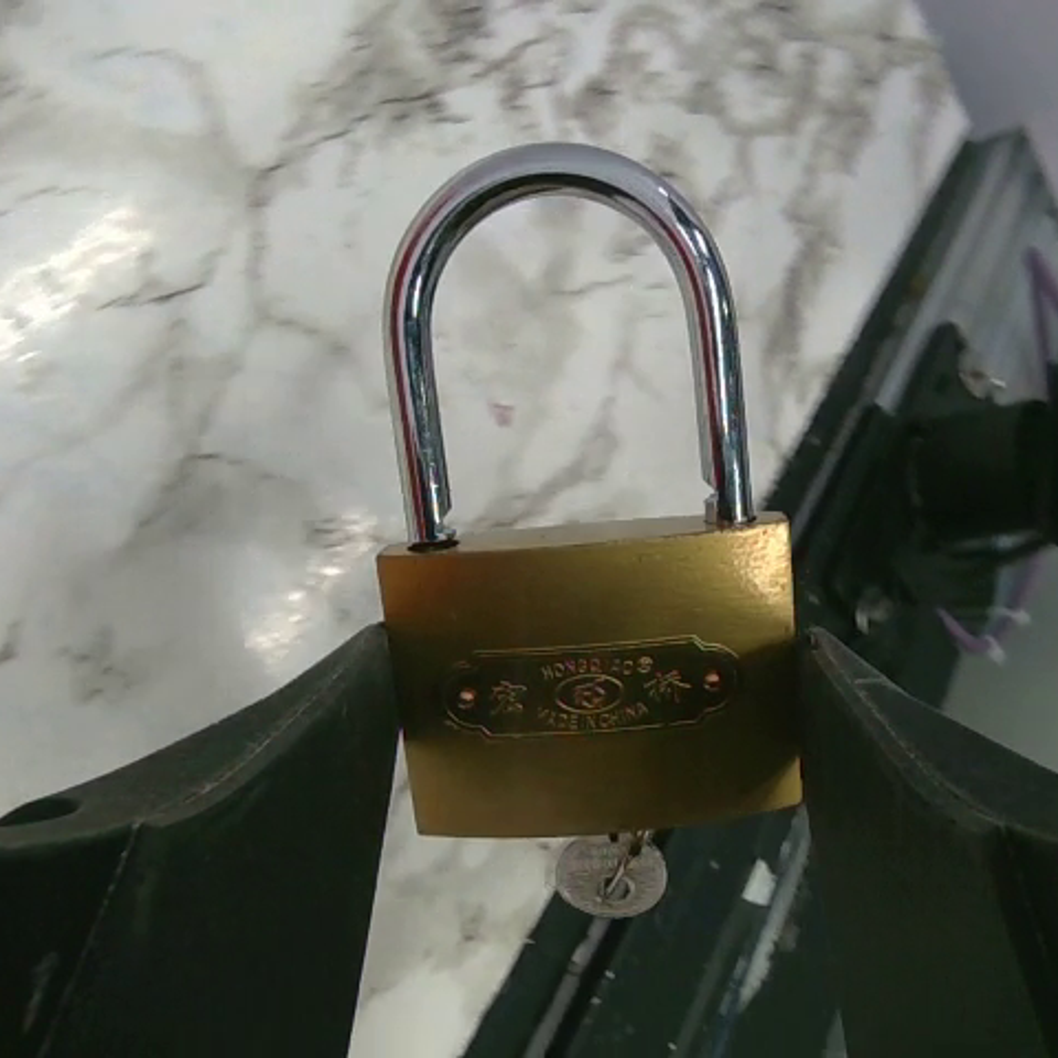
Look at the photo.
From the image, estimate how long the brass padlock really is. about 10.9 cm
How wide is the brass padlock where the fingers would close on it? about 5.5 cm
